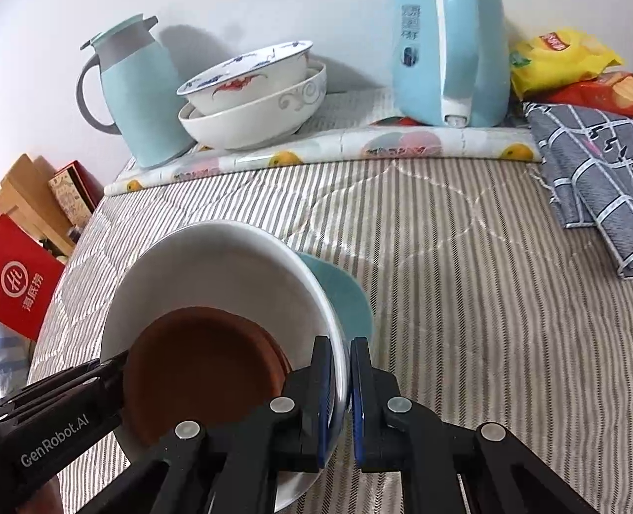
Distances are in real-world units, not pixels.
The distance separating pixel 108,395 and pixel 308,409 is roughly 8.2 centimeters.
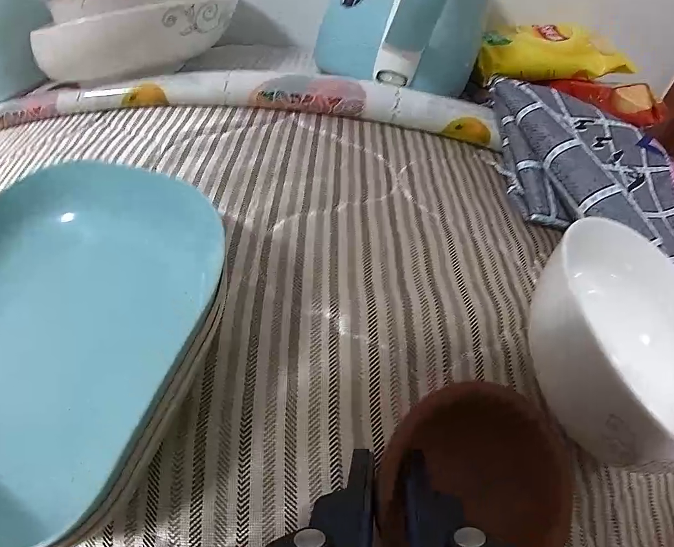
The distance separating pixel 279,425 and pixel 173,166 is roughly 17.0 centimeters.
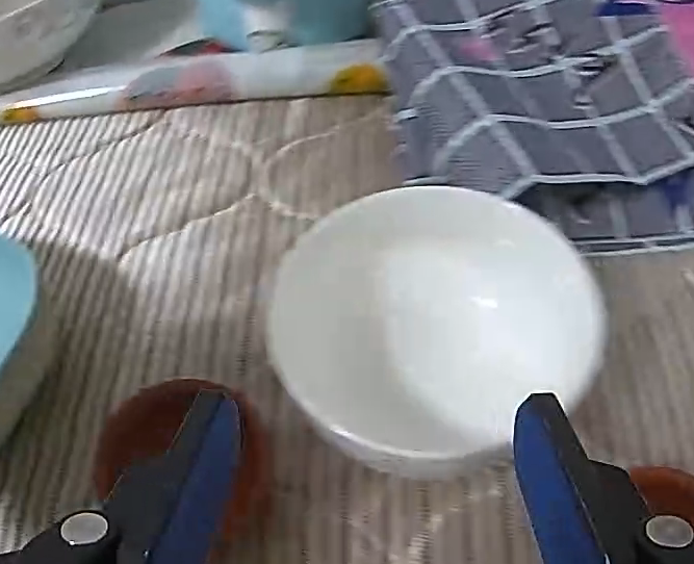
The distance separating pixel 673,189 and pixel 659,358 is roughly 10.4 centimeters.
